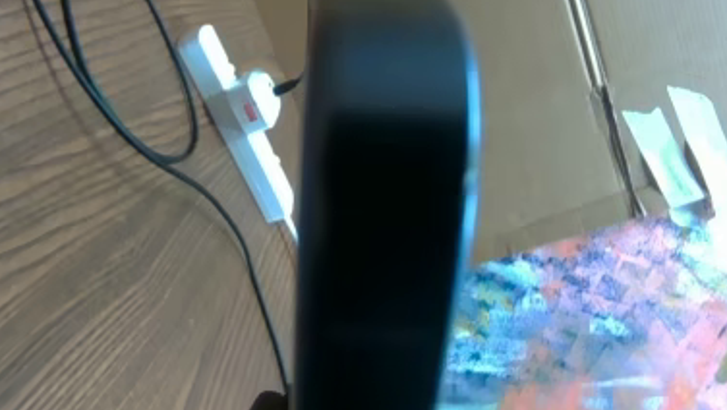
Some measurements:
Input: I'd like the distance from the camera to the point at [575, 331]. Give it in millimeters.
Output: 1105 millimeters
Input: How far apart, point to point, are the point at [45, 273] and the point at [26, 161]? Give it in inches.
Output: 2.3 inches
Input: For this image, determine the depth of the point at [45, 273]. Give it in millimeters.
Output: 290 millimeters
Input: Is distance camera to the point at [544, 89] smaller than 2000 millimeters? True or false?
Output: True
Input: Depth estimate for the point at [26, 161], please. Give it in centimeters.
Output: 30.2 centimeters
